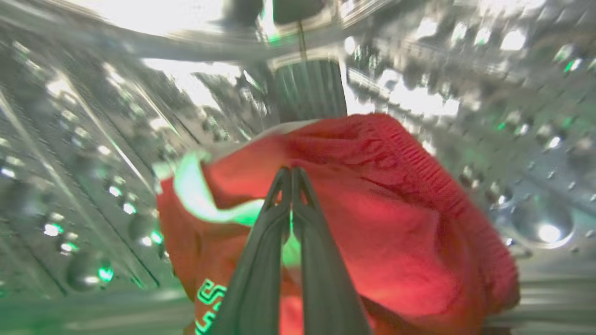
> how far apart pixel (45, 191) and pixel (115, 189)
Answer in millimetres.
45
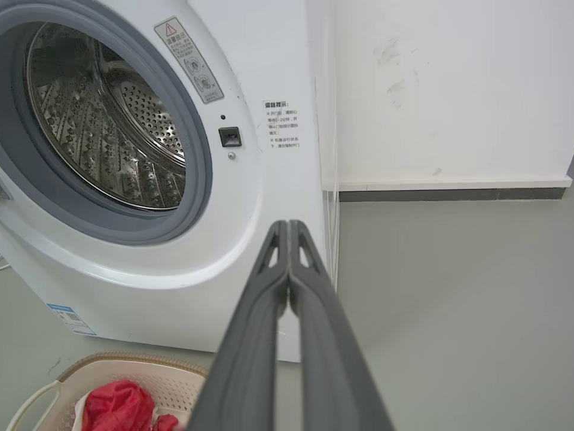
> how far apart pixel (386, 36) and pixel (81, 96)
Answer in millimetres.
714
